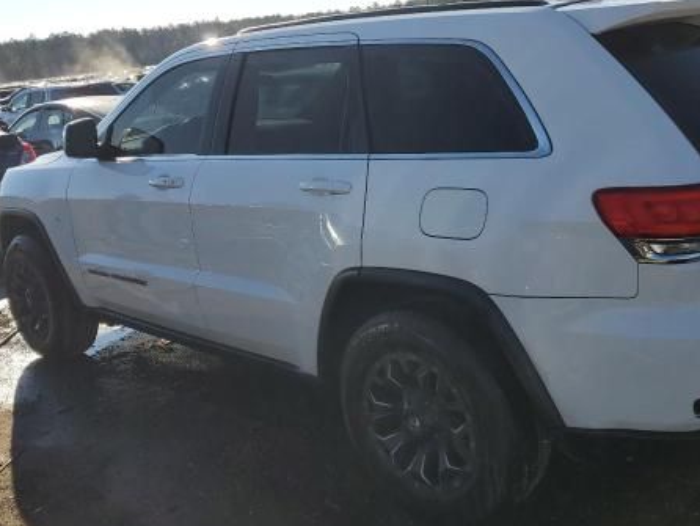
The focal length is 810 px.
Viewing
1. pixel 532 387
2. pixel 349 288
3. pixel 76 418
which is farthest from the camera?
pixel 76 418

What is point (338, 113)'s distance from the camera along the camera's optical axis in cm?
328

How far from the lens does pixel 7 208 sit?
5381 mm

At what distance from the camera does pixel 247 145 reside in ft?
12.1

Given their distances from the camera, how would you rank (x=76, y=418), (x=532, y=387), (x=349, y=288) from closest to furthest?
(x=532, y=387), (x=349, y=288), (x=76, y=418)

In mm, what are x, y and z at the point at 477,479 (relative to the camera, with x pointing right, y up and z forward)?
(449, -759, 2847)

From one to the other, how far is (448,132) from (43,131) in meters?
11.7

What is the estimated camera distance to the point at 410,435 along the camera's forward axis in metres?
3.09

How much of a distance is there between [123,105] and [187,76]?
54 centimetres

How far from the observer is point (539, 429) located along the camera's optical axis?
2780mm

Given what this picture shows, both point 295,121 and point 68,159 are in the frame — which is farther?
point 68,159

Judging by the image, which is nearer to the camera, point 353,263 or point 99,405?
point 353,263

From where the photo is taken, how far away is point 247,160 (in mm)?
3619

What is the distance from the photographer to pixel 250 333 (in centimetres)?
373

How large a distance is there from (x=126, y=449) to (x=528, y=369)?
2.35m

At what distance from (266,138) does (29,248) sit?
238 centimetres

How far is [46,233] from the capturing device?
5.07 meters

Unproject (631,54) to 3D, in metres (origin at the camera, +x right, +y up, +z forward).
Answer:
(0.92, 0.68, 2.59)

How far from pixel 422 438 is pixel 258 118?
1605mm

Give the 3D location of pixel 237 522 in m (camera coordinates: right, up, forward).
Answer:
(-0.45, -1.04, 3.33)

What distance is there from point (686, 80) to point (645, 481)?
163cm

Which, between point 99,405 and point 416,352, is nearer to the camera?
point 416,352

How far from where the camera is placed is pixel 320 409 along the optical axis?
14.2ft
